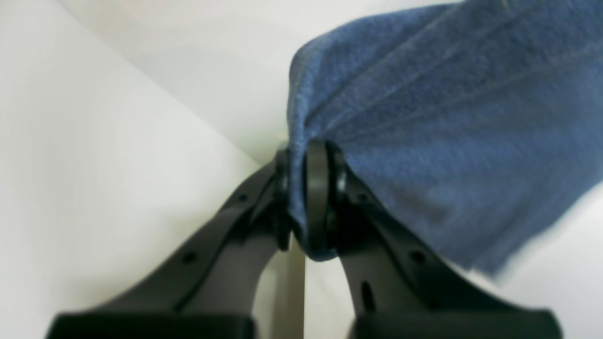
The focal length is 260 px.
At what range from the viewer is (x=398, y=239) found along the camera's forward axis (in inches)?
2.67

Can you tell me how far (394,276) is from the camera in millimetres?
62

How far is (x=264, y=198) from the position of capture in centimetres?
8.6

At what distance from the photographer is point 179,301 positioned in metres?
0.05

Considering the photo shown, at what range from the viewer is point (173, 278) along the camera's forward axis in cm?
5.6

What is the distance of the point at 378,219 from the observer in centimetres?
7.5

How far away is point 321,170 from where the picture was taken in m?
0.09
